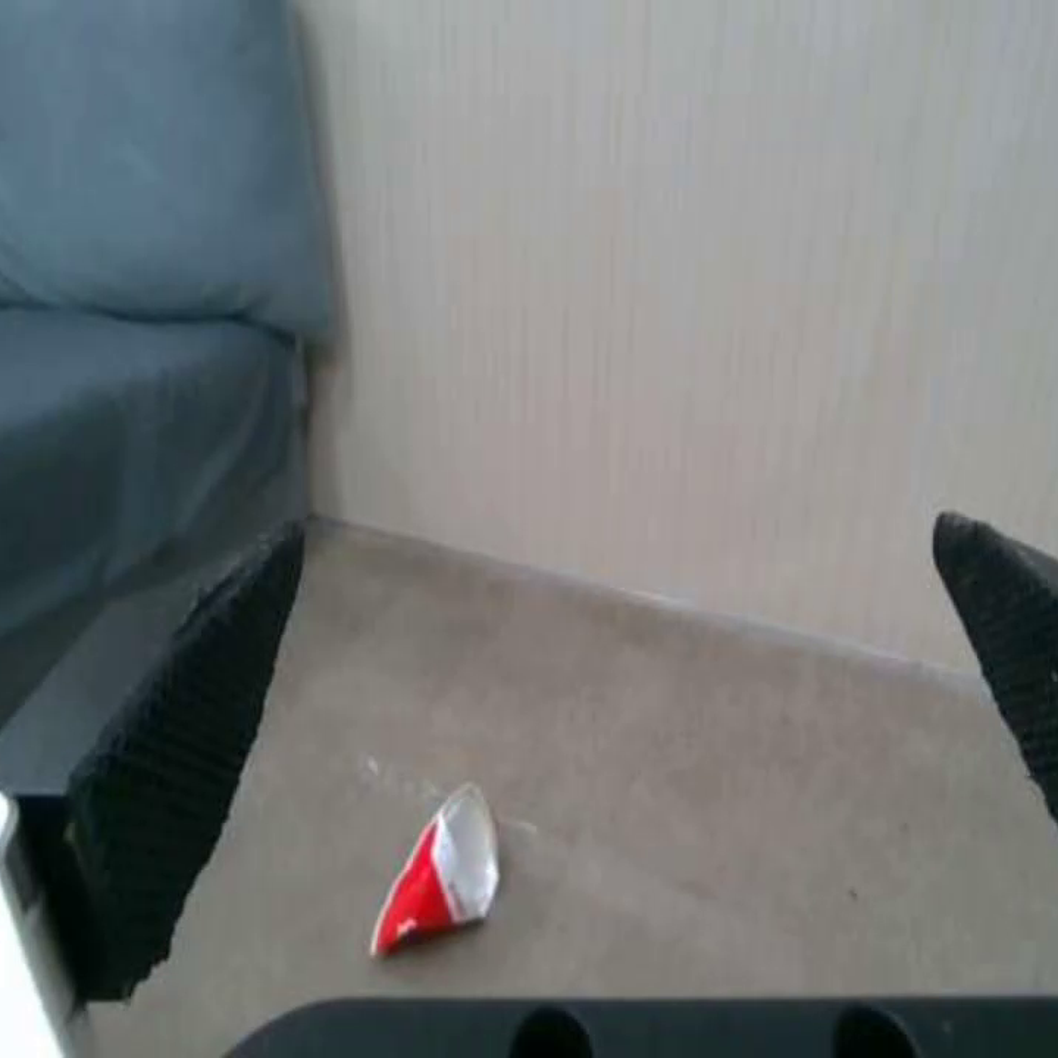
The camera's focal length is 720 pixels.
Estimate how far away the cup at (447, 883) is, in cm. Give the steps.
Physical size ≈ 8.5 cm
Edges: (407, 861), (489, 906)
Size in the image = √((489 - 407)² + (906 - 861)²) = 94 px
Depth = focal length × physical size / size in the image = 720 × 8.5 / 94 = 65.1 cm
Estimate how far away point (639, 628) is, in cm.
110.2
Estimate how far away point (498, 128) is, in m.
1.010
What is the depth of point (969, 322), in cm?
88.7
